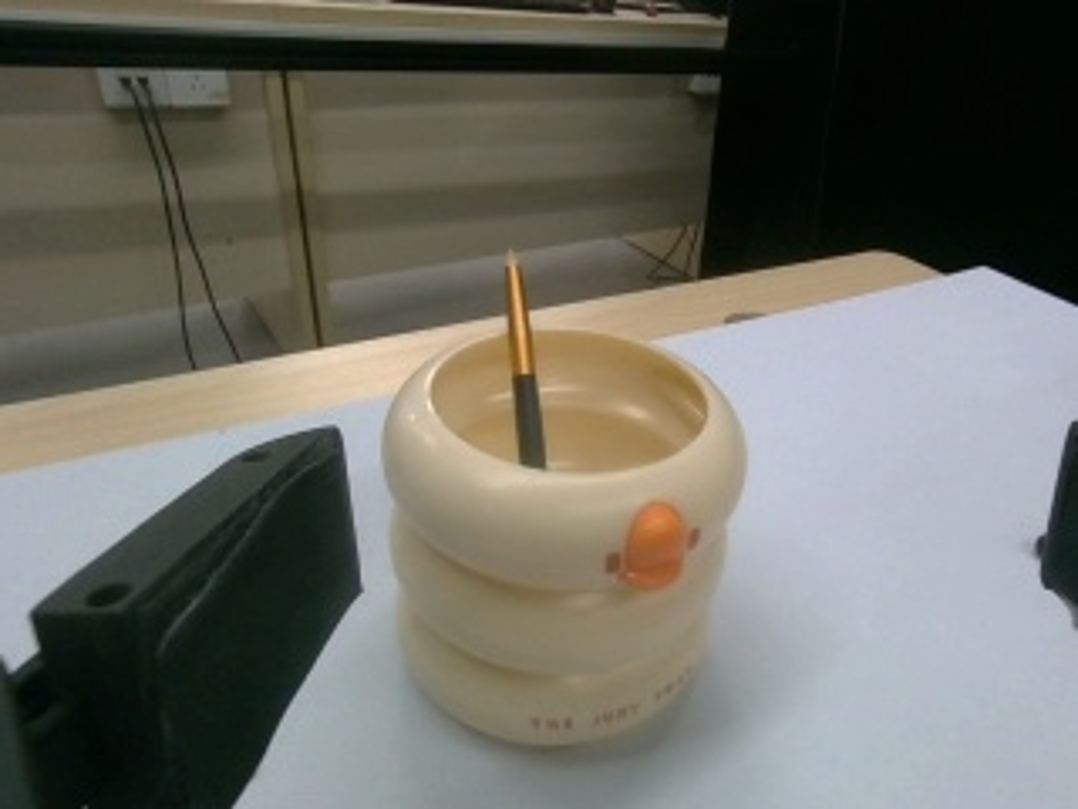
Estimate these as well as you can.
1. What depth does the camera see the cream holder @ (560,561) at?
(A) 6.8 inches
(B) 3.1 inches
A
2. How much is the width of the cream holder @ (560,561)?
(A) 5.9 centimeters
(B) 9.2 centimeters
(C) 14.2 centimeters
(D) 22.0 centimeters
B
